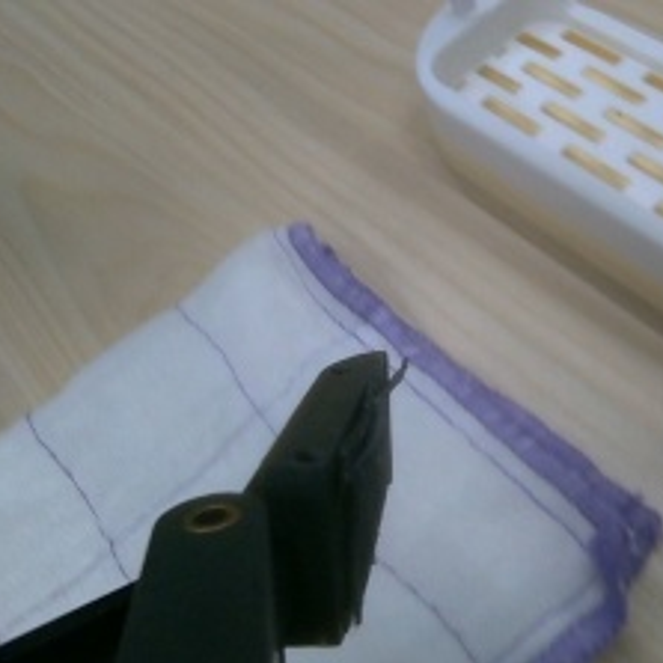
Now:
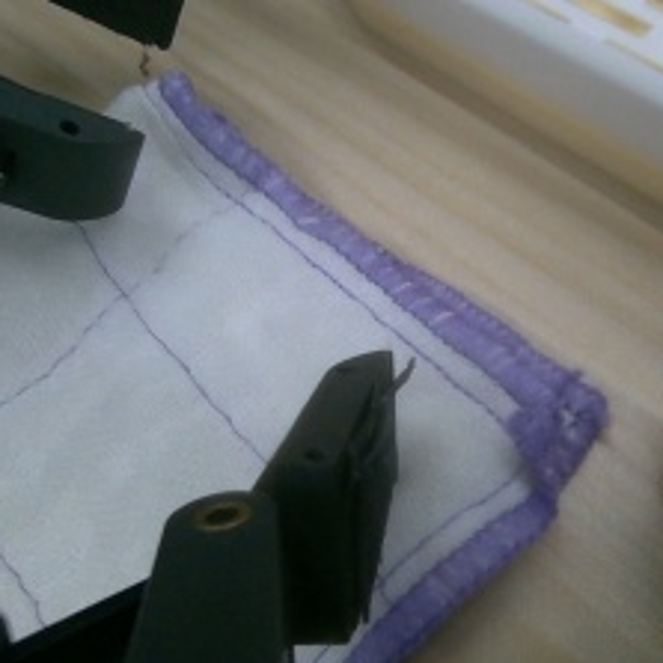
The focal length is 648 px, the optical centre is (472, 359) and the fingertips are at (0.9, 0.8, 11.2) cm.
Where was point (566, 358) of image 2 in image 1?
[628, 482]
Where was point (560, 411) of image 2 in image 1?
[626, 529]
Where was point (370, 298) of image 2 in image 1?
[467, 426]
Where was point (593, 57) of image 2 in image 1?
[642, 224]
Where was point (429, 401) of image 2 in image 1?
[518, 518]
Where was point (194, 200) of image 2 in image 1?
[315, 330]
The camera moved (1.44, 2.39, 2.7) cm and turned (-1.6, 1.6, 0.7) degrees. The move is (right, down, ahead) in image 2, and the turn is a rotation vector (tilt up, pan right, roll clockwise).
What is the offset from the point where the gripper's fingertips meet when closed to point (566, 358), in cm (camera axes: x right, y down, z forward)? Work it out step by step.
In image 1: (628, 482)
Lens distortion: small
Without the rotation = (628, 482) rotated by (1.6, -1.6, -0.7) degrees = (610, 461)
Shift in y = 461 - 358 = 103 px
Pixels from centre = 461 - 359 = 102 px
Depth = (focal length * move down - pixels from centre * move ahead) / shift = (648 * 2.39 - 102 * 2.7) / 103 = (1548.72 - 275.4) / 103 = 1273.32 / 103 = 12.4 cm
Right of the camera = (x - centre x) * depth / focal length = (566 - 472) * 12.4 / 648 = 1.8 cm
Down from the camera = (y - centre y) * depth / focal length = (358 - 359) * 12.4 / 648 = 0.0 cm
From the fingertips = (right, down, depth) - fingertips = (1.8, 0.0, 12.4) - (0.9, 0.8, 11.2) = (0.9, -0.8, 1.2) cm
Between the fingers? maybe
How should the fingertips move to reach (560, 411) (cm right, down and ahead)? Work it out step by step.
In image 1: (626, 529)
Lens distortion: small
Without the rotation = (626, 529) rotated by (1.6, -1.6, -0.7) degrees = (608, 507)
Shift in y = 507 - 411 = 96 px
Pixels from centre = 507 - 359 = 148 px
Depth = (focal length * move down - pixels from centre * move ahead) / shift = (648 * 2.39 - 148 * 2.7) / 96 = (1548.72 - 399.6) / 96 = 1149.12 / 96 = 12.0 cm
Right of the camera = (x - centre x) * depth / focal length = (560 - 472) * 12.0 / 648 = 1.6 cm
Down from the camera = (y - centre y) * depth / focal length = (411 - 359) * 12.0 / 648 = 1.0 cm
From the fingertips = (right, down, depth) - fingertips = (1.6, 1.0, 12.0) - (0.9, 0.8, 11.2) = (0.7, 0.2, 0.8) cm
Between the fingers? maybe
